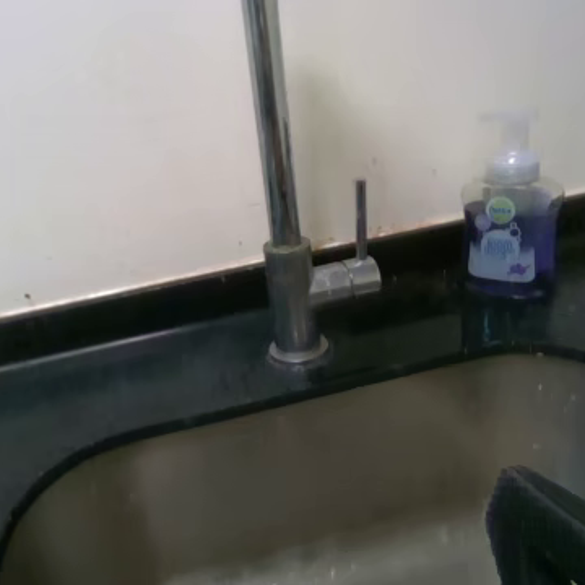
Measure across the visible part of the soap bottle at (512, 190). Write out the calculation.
Physical span ≈ 17.0 cm
Edge pixels: (512, 112), (512, 298)
Span in pixels = 298 - 112 = 186 px
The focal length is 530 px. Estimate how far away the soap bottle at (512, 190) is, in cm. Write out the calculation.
Depth = focal length · physical span / span in pixels = 530 · 17.0 / 186 = 48.4 cm
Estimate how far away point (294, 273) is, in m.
0.417
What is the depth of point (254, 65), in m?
0.369
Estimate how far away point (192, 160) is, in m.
0.480
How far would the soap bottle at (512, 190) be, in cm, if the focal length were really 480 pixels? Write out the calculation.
Depth = focal length · physical span / span in pixels = 480 · 17.0 / 186 = 43.9 cm
